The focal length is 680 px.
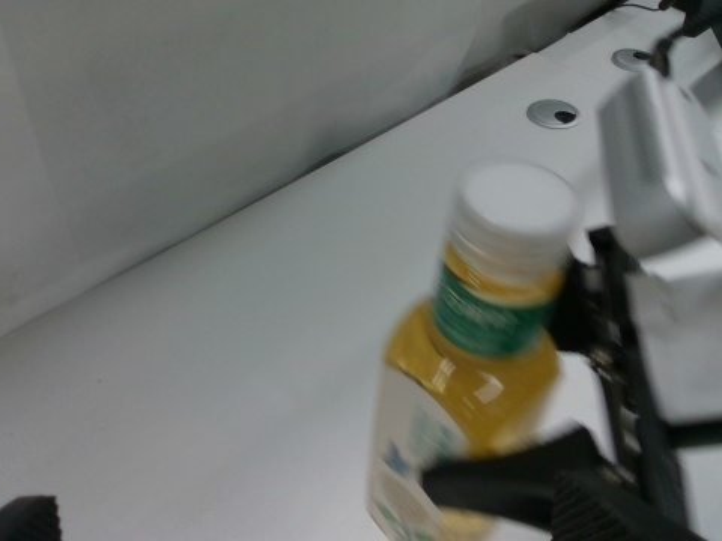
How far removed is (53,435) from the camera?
0.43 meters

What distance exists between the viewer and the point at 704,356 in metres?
0.20

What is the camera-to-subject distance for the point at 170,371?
0.45 metres

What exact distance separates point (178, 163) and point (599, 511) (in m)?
0.46

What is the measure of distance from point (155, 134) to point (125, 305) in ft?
0.41

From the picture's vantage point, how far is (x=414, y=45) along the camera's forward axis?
65.4 centimetres

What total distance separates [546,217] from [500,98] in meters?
0.47

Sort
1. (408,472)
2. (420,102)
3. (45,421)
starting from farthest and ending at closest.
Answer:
(420,102) → (45,421) → (408,472)

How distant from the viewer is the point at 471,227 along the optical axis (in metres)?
0.19

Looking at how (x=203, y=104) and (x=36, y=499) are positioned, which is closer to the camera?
(x=36, y=499)

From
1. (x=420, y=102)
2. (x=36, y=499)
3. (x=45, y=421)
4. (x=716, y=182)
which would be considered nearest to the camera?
(x=36, y=499)

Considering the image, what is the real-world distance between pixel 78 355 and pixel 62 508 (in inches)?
4.24

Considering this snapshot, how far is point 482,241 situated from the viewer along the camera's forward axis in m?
0.18

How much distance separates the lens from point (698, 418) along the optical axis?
195 millimetres

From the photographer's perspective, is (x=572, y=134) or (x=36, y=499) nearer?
(x=36, y=499)

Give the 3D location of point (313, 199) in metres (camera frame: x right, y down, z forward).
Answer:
(-0.038, -0.057, 0.545)

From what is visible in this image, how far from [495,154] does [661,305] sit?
1.256ft

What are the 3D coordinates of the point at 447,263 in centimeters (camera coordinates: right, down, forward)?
(2.6, -0.2, 20.2)

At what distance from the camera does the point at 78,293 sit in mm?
505

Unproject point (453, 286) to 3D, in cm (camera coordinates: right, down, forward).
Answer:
(2.7, 0.5, 20.2)

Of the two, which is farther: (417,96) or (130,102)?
(417,96)

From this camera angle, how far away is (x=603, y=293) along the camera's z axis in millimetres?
239

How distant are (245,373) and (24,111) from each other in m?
0.21
